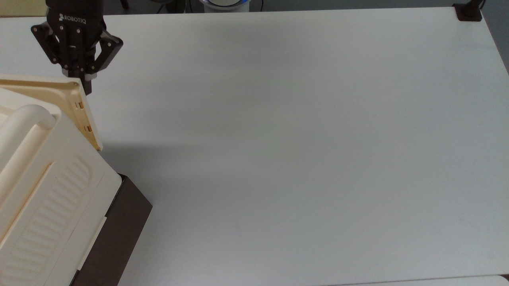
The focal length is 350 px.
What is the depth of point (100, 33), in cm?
50.6
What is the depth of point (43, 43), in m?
0.521
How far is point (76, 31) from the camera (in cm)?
49.7
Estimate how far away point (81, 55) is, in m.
0.515
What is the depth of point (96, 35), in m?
0.507
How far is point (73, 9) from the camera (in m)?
0.471
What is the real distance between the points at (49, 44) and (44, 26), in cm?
2.7
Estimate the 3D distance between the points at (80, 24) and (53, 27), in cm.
4.4
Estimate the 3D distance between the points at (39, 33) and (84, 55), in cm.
7.3
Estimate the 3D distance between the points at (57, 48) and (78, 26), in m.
0.074
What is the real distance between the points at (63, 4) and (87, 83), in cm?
11.9
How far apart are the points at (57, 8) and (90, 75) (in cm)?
10.4
